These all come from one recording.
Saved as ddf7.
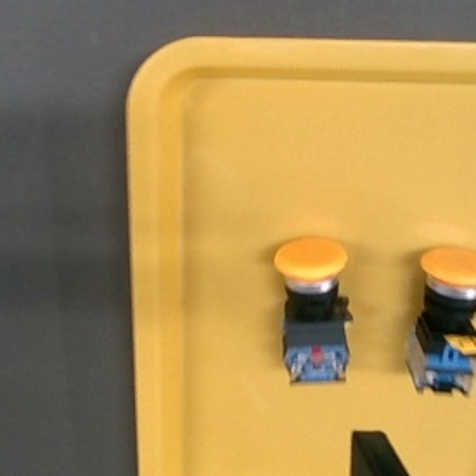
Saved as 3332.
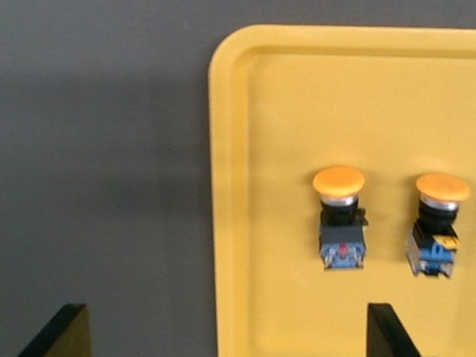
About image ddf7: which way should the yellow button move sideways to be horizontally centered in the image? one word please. left
